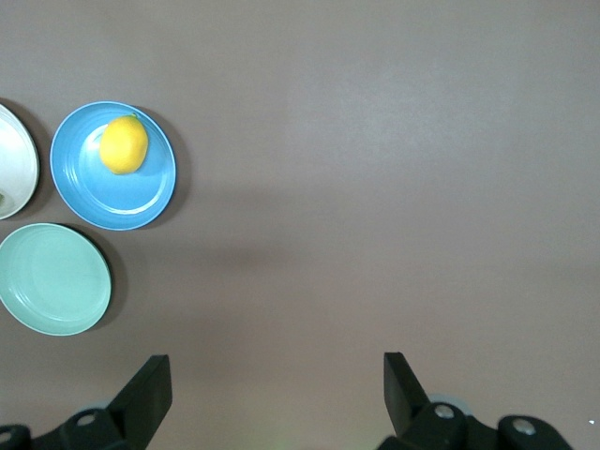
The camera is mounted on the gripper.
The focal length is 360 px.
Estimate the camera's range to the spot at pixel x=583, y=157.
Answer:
Estimated at 54.6 centimetres.
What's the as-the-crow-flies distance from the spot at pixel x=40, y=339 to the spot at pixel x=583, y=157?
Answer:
Estimated: 96.3 centimetres.
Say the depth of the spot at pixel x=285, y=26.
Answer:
Somewhere near 53.3 centimetres.
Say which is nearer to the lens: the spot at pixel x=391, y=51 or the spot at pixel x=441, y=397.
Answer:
The spot at pixel x=391, y=51 is nearer.
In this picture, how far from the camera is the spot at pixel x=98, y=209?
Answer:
It's 58.5 centimetres away.
